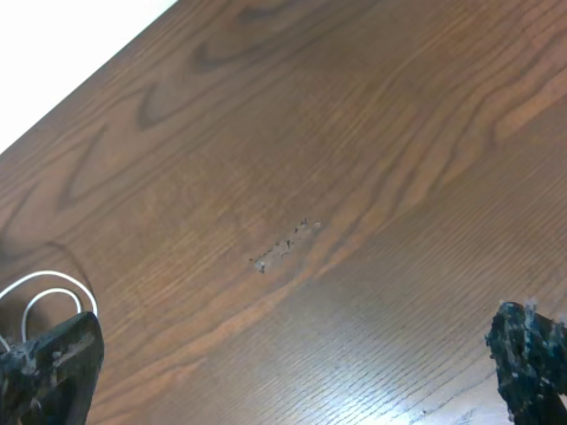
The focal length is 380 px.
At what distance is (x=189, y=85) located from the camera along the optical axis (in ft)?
1.437

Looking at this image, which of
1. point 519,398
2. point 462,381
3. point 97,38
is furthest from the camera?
point 97,38

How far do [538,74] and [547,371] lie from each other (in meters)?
0.387

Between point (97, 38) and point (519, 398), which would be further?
point (97, 38)

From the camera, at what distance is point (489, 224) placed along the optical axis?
14.26 inches

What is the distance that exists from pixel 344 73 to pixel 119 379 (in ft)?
1.357

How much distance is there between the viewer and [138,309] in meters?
0.428

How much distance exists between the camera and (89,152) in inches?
17.99

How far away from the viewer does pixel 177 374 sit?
413 millimetres

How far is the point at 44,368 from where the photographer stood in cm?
7.3

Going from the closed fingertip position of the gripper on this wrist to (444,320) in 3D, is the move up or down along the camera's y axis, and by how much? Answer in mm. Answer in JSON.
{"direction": "down", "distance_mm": 69}

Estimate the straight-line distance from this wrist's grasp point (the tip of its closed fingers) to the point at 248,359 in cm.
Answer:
32.8

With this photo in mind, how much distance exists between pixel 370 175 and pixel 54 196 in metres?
0.371

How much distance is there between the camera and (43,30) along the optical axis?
1.251ft

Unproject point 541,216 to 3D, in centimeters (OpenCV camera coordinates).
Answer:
(24.3, 0.4, 35.3)

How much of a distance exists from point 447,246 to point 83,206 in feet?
1.330

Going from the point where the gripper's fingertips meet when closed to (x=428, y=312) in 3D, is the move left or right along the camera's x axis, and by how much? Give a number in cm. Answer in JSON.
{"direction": "right", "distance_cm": 13.9}

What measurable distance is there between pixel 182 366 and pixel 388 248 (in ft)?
0.824

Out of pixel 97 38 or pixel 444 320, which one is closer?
pixel 444 320

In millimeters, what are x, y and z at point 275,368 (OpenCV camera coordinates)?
(-8, 160, 392)

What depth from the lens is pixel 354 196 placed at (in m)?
0.390

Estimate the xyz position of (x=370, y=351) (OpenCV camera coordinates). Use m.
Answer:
(0.086, 0.136, 0.375)

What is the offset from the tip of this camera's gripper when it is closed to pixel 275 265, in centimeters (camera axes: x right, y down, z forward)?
(-0.9, 2.0, 30.6)

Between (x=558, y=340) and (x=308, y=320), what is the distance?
1.078ft

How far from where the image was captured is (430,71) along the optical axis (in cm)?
38.5

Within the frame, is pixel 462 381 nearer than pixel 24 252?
Yes

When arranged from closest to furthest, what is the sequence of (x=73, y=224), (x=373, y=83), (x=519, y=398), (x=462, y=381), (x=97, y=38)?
(x=519, y=398), (x=462, y=381), (x=373, y=83), (x=97, y=38), (x=73, y=224)
